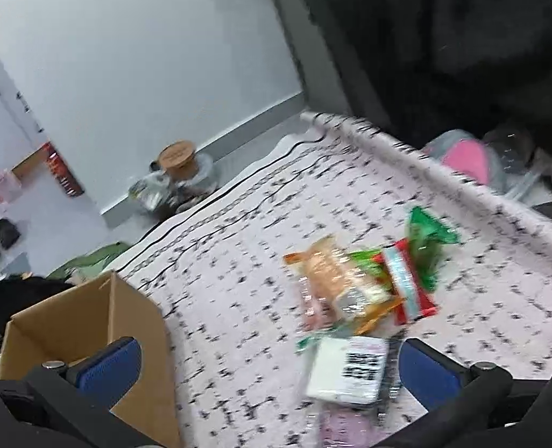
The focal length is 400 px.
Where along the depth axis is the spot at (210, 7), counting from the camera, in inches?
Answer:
Approximately 47.8 in
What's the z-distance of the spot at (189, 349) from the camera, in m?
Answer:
Approximately 0.371 m
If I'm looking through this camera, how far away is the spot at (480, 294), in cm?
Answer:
Approximately 30.3 cm
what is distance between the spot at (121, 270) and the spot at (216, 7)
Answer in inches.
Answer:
Approximately 42.6 in
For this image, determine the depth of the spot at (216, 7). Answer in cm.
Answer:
Approximately 122.6 cm
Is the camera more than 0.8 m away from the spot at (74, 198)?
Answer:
Yes
